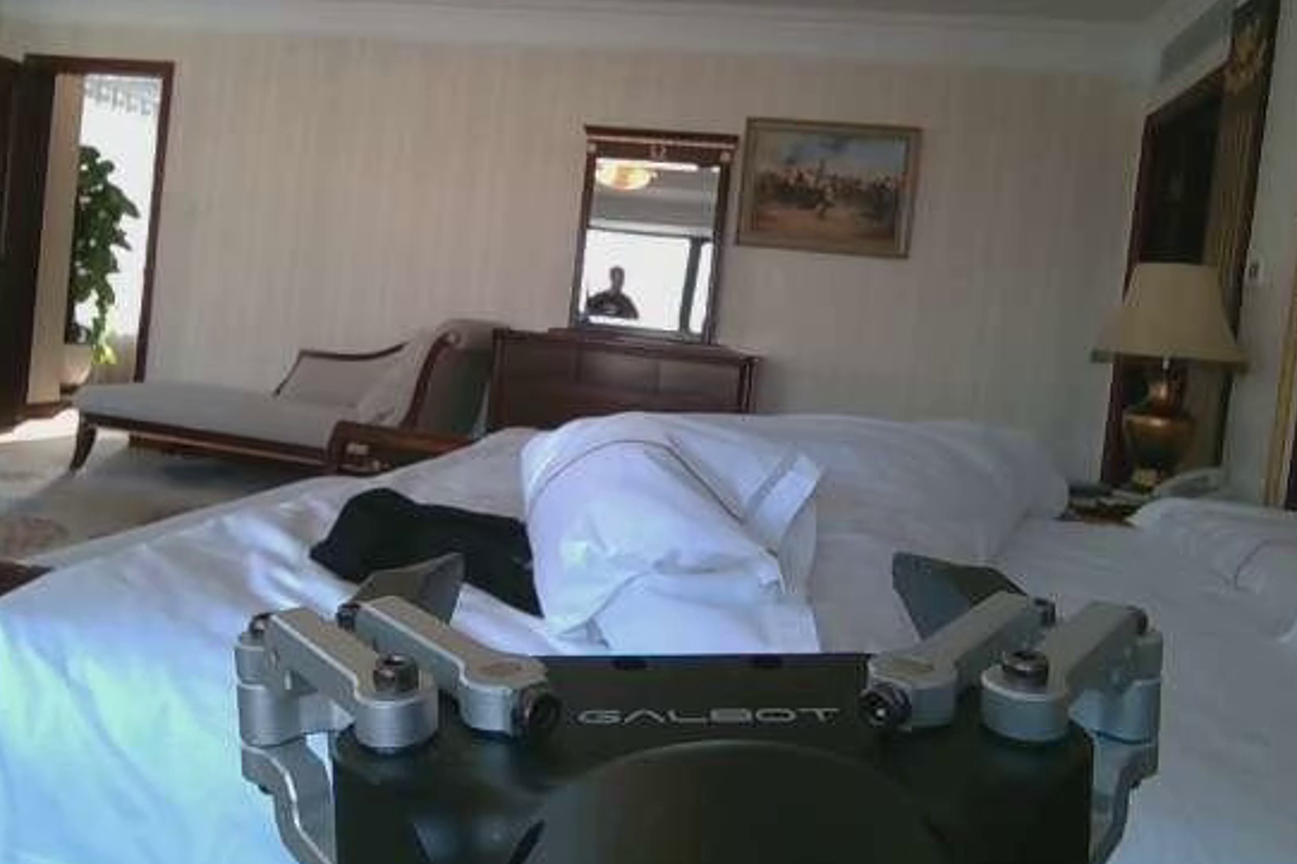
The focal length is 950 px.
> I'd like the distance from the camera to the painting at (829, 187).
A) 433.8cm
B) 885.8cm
A) 433.8cm
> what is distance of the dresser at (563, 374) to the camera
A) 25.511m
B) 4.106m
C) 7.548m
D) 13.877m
B) 4.106m
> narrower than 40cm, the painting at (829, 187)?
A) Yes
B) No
B) No
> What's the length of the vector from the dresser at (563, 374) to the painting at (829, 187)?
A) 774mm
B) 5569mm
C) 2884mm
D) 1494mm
D) 1494mm
